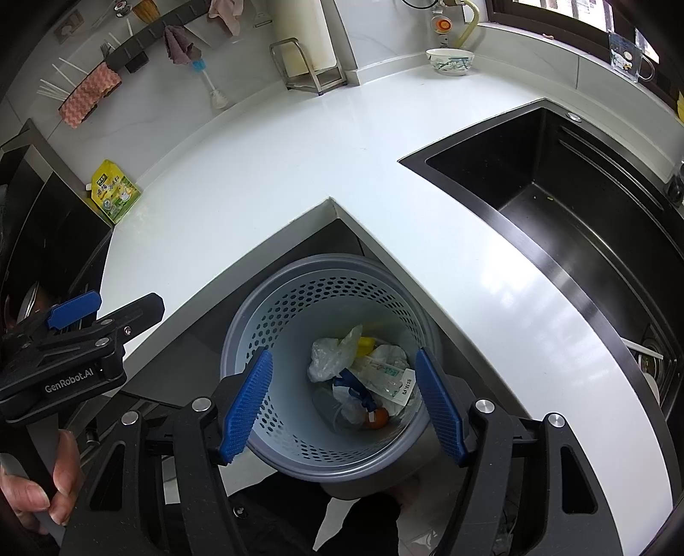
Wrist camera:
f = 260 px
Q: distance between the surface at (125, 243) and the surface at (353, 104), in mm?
About 572 millimetres.
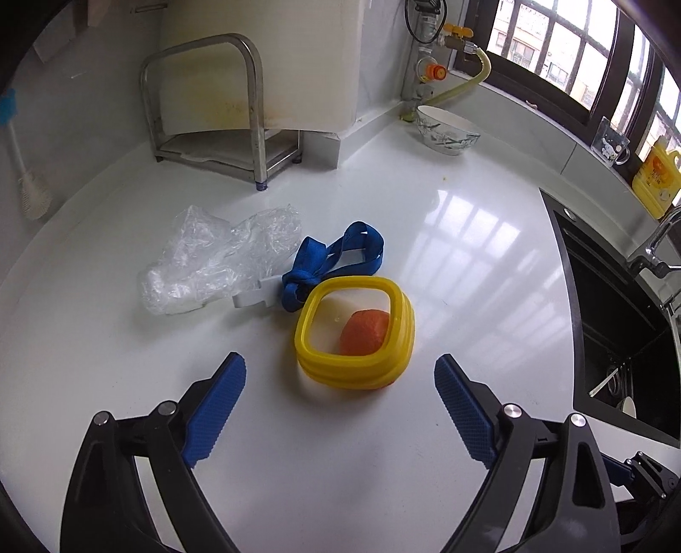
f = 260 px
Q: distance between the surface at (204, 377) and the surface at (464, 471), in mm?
About 177 millimetres.
